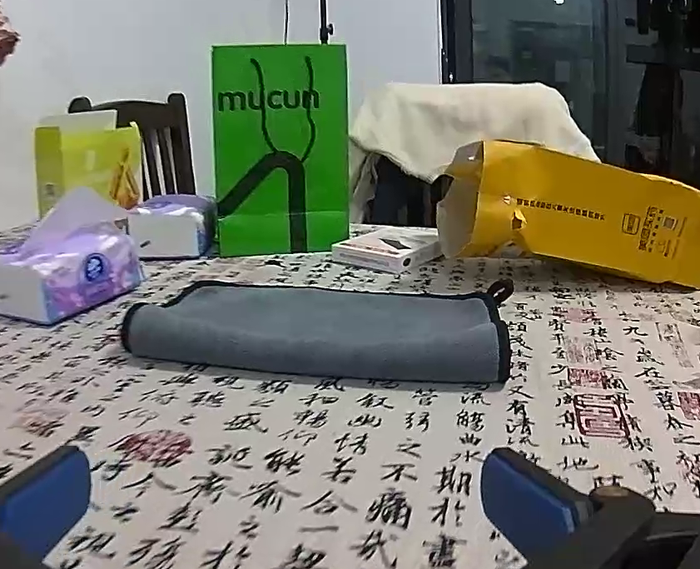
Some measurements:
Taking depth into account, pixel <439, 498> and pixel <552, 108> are 1.44 metres apart.
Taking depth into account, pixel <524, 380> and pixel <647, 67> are 3.22 metres apart.
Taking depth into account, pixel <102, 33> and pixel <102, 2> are 0.07 metres apart.
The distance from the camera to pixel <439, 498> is 0.31 metres.
